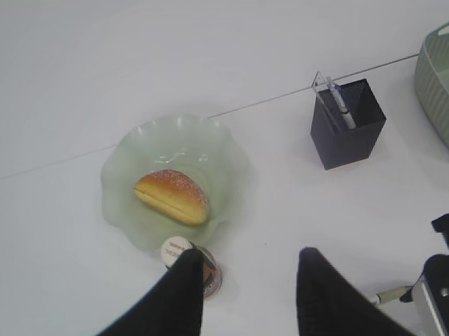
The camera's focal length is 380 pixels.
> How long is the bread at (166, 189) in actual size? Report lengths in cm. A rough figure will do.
Approx. 10 cm
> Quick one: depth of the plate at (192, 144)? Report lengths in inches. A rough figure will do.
Approx. 24 in
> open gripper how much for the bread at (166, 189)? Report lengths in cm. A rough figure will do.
Approx. 6 cm
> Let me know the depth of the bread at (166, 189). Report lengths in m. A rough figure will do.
Approx. 0.53 m
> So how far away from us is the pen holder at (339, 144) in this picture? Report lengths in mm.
Approx. 529 mm
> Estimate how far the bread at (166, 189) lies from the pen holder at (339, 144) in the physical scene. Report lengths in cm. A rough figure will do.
Approx. 25 cm
